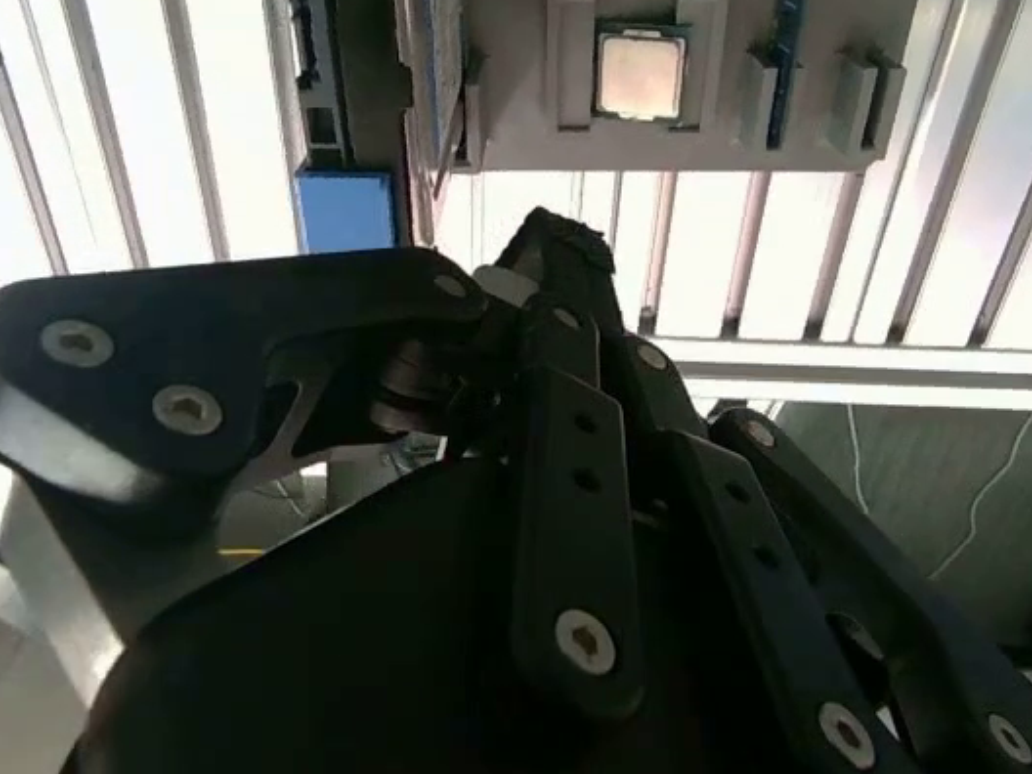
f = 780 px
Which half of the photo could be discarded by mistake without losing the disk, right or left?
right
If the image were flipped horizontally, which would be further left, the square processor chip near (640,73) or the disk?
the square processor chip
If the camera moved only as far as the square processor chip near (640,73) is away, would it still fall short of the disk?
no
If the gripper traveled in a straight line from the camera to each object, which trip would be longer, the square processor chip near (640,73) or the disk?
the square processor chip
